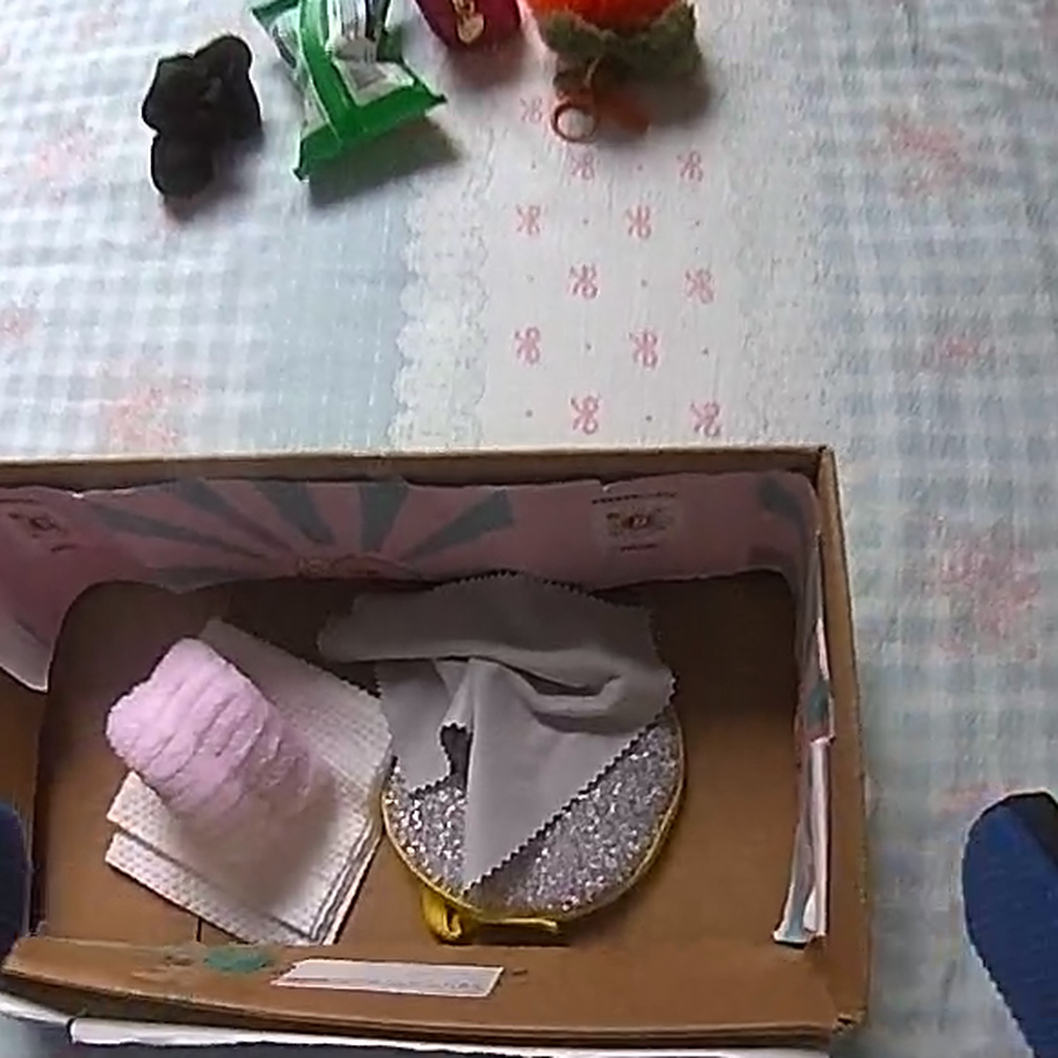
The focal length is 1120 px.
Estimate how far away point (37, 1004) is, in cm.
30.4
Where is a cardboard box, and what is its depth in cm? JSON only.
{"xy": [53, 577], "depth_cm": 42.9}
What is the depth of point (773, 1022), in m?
0.26
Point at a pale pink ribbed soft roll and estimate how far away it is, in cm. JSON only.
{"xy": [195, 724], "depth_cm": 36.5}
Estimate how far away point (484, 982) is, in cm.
30.7
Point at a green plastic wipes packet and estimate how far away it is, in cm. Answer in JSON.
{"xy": [337, 35], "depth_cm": 49.1}
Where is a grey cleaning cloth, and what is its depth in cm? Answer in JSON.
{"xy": [549, 675], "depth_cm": 37.6}
